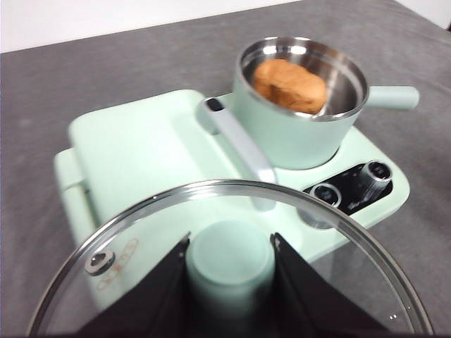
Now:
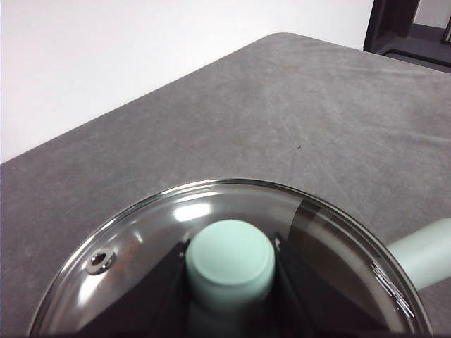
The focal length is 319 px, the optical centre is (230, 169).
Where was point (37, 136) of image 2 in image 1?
[188, 13]
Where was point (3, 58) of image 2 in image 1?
out of view
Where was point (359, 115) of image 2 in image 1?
[404, 62]
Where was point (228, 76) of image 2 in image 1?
[320, 10]
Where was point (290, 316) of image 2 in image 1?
on the gripper
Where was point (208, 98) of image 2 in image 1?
[301, 21]
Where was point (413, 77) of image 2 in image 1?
out of view
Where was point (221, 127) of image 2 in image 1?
hidden
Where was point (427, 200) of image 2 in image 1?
[419, 116]
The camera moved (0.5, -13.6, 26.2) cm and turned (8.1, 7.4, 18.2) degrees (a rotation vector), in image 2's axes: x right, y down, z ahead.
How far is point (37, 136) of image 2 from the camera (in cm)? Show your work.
Same point in image 1: (188, 13)
Lens distortion: small
With the camera's turn undone = (188, 13) rotated by (-8.1, -7.4, -18.2) degrees = (110, 87)
Shift in x = 110 - 37 = 73 px
Pixels from centre = 110 - 230 = -120 px
Depth = (focal length * move right - pixels from centre * move ahead) / shift = (319 * 0.5 - (-120) * 26.2) / 73 = (159.5 - (-3144)) / 73 = 3303.5 / 73 = 45.3 cm
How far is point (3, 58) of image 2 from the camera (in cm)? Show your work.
Same point in image 1: out of view, so can't triangulate
Estimated depth: about 38.6 cm
